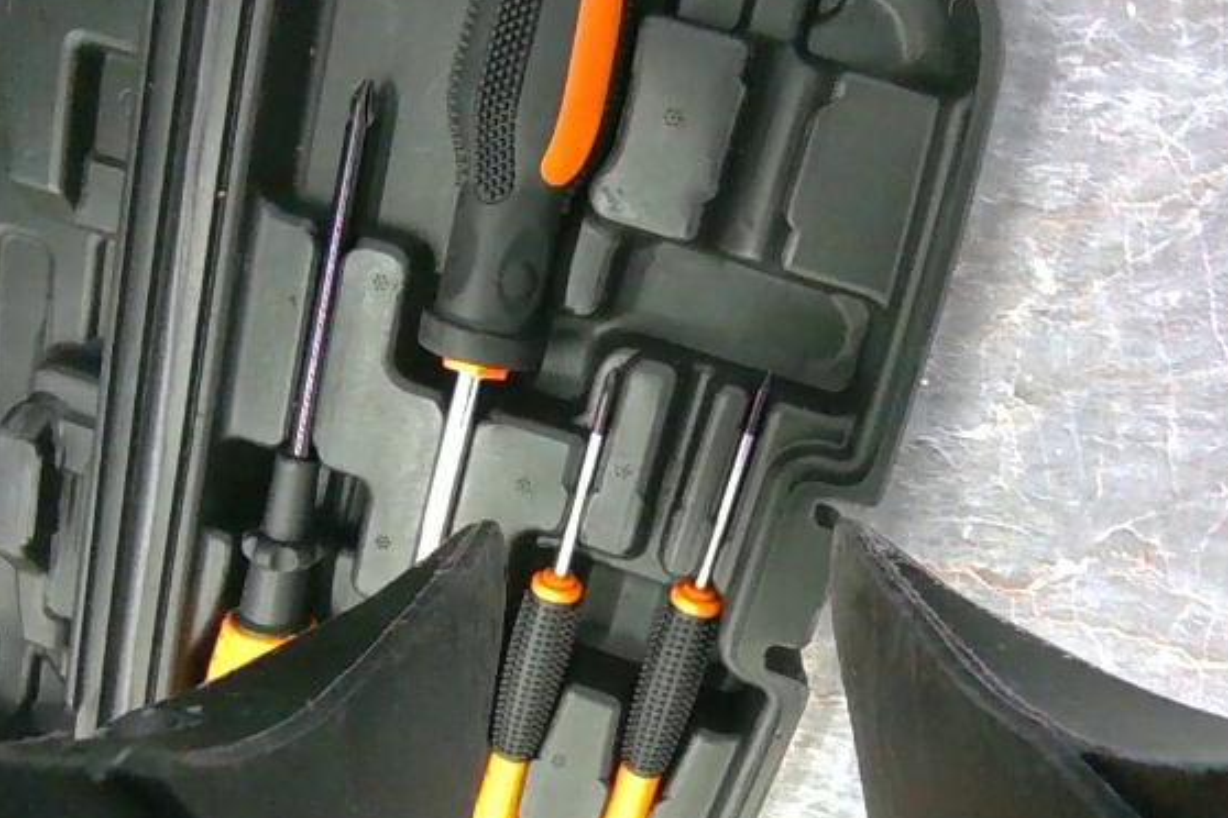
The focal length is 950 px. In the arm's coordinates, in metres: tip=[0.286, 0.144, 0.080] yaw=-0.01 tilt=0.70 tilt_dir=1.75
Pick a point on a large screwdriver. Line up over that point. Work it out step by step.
Large screwdriver: pixel (520, 122)
Where the gripper would land: (709, 465)
Error right in the image ≈ -0.035 m
Error up in the image ≈ 0.069 m
Image right, in the arm's axes = (cos(yaw), sin(yaw)) = (cos(-0.01), sin(-0.01)) = (1.000, -0.010)
Image up, in the arm's axes = (-sin(yaw), cos(yaw)) = (0.010, 1.000)
Move = error right × image right + error up × image up = -0.035 × (1.000, -0.010) + 0.069 × (0.010, 1.000) = (-0.034, 0.069) m
Goal = tip + move = (0.286, 0.144) + (-0.034, 0.069) = (0.252, 0.213) m
Distance to move = √((-0.034)² + 0.069²) = 0.077 m
Already lined up (within 0.02 m)? 0.077 ≥ 0.02, so no
